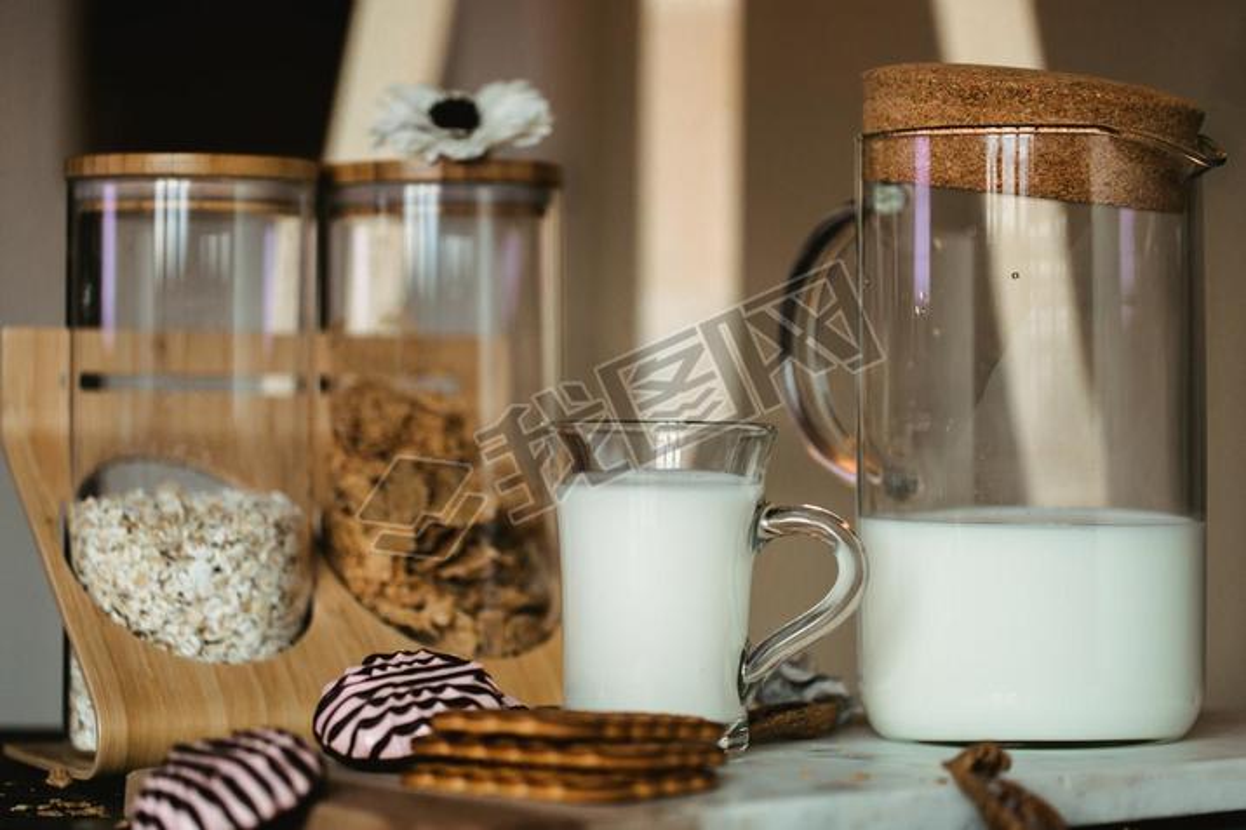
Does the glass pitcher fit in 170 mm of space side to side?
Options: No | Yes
Yes
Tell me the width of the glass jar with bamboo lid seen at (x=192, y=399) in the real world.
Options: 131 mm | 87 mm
87 mm
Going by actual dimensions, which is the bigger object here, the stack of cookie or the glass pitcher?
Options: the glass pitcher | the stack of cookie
the glass pitcher
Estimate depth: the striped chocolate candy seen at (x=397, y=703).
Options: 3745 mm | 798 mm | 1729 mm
798 mm
